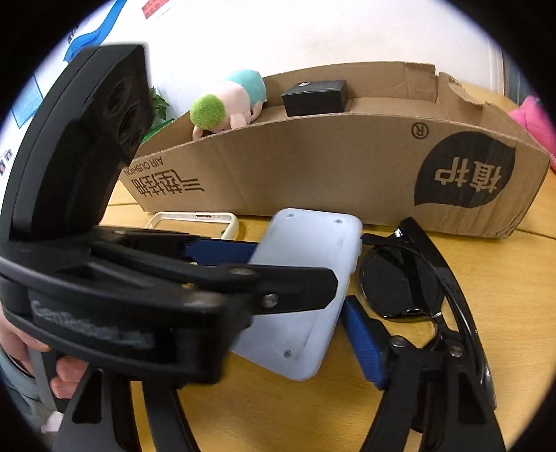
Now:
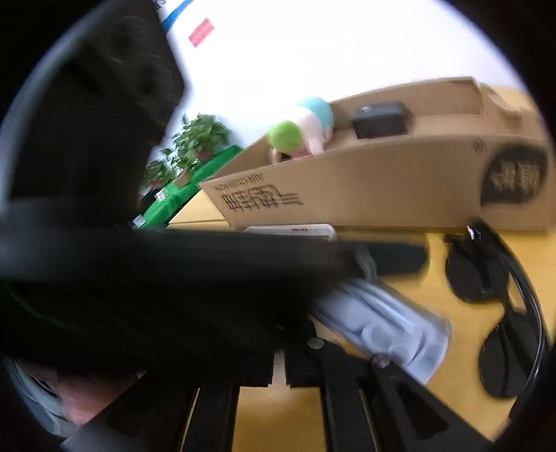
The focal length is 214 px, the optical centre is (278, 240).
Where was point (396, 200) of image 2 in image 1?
[307, 189]
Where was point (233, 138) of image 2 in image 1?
[170, 112]
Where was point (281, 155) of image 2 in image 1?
[203, 132]
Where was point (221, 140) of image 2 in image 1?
[159, 114]
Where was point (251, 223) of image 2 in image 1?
[161, 209]
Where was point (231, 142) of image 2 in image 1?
[168, 116]
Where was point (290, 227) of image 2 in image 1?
[195, 213]
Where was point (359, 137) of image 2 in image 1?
[289, 115]
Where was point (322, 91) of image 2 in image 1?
[267, 66]
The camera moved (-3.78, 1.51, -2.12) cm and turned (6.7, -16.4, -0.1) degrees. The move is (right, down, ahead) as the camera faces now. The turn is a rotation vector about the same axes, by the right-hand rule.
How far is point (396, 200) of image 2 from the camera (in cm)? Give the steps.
Same point in image 1: (307, 189)
Lens distortion: too large to triangulate
Depth by eye ~ 15.7 cm
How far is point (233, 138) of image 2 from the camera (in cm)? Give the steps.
Same point in image 1: (170, 112)
Lens distortion: too large to triangulate
Depth by eye ~ 126.4 cm
